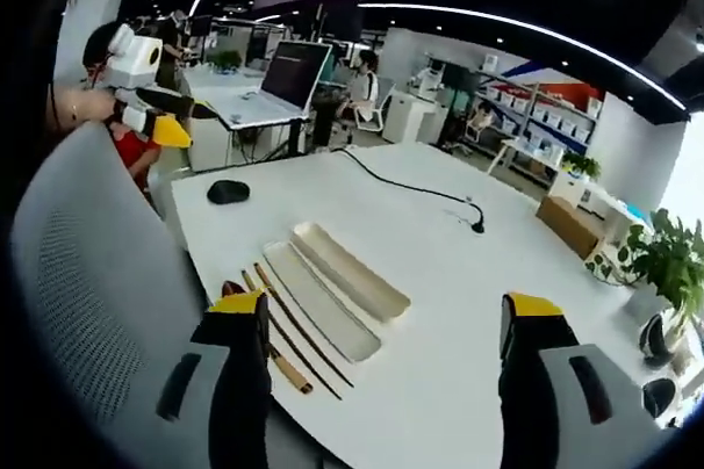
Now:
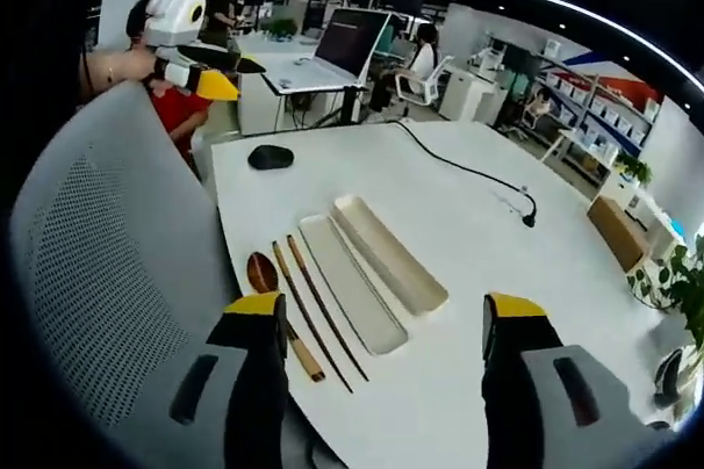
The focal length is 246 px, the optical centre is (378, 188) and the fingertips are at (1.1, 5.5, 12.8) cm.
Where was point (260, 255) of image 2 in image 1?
[233, 284]
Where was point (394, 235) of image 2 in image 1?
[353, 255]
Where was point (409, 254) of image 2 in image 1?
[369, 270]
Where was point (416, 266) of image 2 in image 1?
[377, 280]
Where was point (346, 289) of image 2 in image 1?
[316, 307]
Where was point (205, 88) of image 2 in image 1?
[160, 135]
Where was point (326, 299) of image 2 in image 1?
[299, 318]
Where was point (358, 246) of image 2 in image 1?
[321, 267]
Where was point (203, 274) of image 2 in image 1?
[175, 306]
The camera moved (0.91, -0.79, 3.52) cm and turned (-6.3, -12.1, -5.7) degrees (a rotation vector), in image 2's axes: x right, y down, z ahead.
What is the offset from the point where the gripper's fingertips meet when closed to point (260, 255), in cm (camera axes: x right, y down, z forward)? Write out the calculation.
Same point in image 1: (233, 284)
Lens distortion: too large to triangulate
Depth by eye ≈ 29.8 cm
Right of the camera ≈ -16.0 cm
Down from the camera ≈ 9.2 cm
Offset = (right, down, depth) - fingertips = (-16.0, 9.2, 29.8) - (1.1, 5.5, 12.8) = (-17.1, 3.7, 17.0) cm
If I closed now, would that point be between the fingertips? no
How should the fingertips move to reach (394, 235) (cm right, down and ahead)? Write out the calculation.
Same point in image 1: (353, 255)
Lens distortion: too large to triangulate
Depth by eye ≈ 38.1 cm
Right of the camera = (x - centre x) * depth / focal length = (394 - 378) * 38.1 / 246 = 2.5 cm
Down from the camera = (y - centre y) * depth / focal length = (235 - 188) * 38.1 / 246 = 7.3 cm
Offset = (right, down, depth) - fingertips = (2.5, 7.3, 38.1) - (1.1, 5.5, 12.8) = (1.4, 1.8, 25.3) cm
If I closed now, would that point be between the fingertips? no
